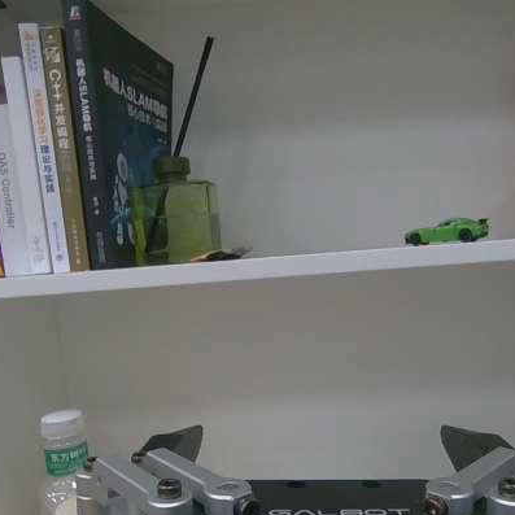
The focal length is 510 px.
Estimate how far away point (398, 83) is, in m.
0.657
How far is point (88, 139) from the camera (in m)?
0.494
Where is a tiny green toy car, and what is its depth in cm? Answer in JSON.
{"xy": [457, 230], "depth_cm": 49.3}
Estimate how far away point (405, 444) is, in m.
0.724
